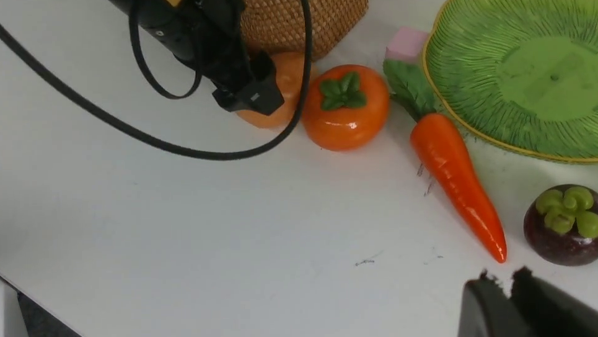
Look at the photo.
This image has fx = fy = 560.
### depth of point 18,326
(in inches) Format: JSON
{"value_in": 22.2}

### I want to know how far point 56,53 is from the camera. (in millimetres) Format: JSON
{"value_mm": 721}

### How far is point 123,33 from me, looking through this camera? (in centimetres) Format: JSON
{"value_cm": 71.9}

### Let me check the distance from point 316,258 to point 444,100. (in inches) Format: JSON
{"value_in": 7.4}

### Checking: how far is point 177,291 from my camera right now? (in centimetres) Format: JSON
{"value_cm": 50.8}

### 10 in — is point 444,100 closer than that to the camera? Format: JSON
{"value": false}

